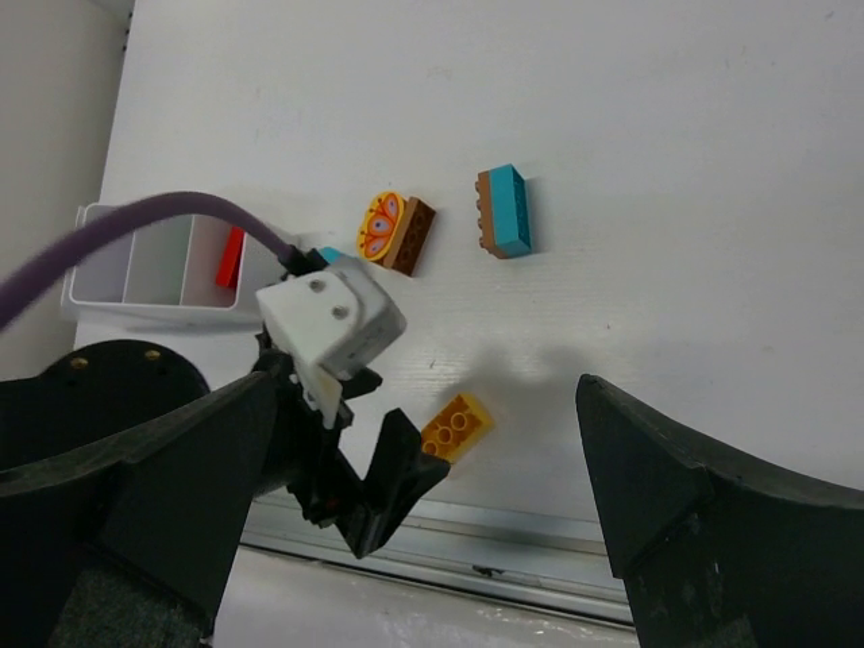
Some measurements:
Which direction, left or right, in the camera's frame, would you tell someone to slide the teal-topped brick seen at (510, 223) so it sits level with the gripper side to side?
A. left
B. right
A. left
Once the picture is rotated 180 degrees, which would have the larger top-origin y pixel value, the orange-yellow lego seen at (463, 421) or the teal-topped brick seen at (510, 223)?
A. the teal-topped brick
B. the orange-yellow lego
A. the teal-topped brick
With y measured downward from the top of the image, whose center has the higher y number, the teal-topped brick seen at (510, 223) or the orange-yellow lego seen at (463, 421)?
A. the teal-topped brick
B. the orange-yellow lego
B. the orange-yellow lego
